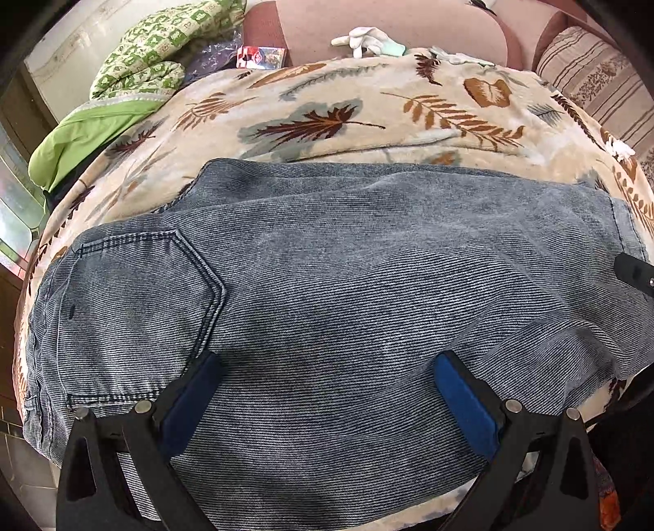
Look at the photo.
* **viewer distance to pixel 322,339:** 105 millimeters
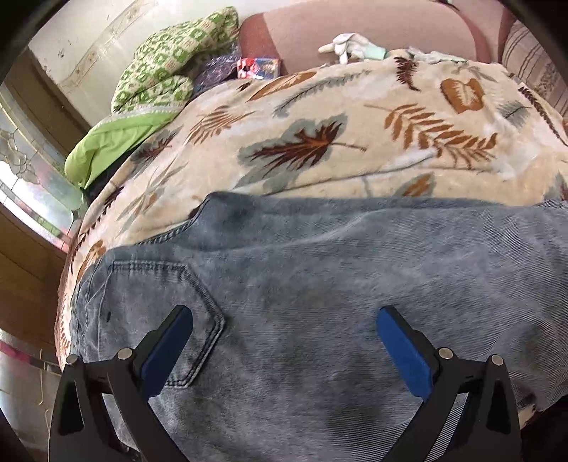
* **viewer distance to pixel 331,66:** 376 millimeters
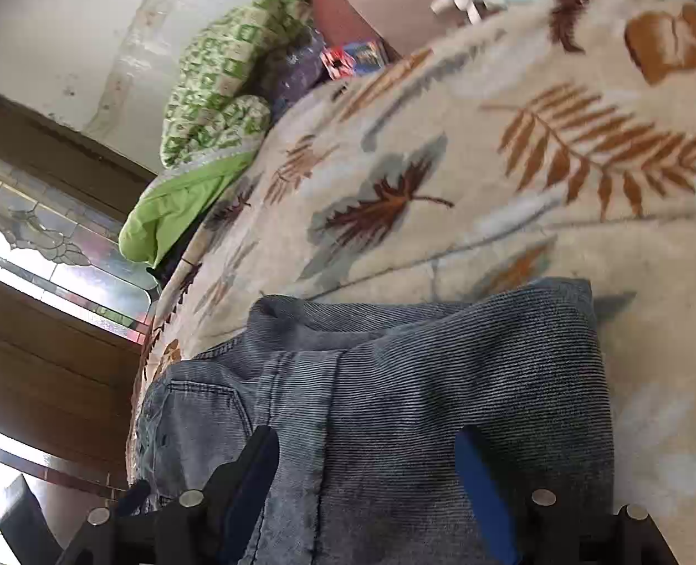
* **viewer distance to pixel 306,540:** 130 millimeters
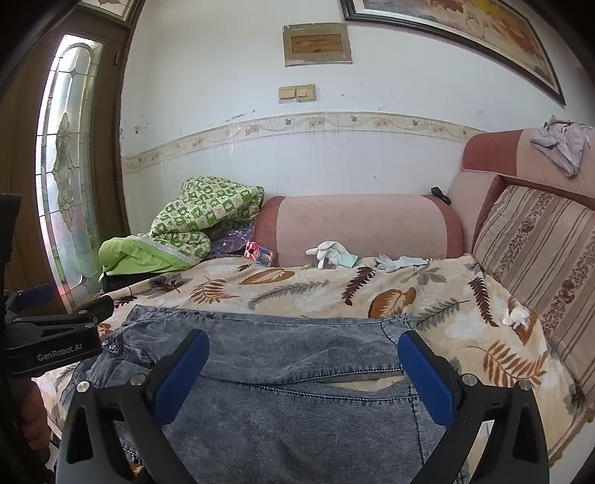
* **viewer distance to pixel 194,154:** 983 millimeters
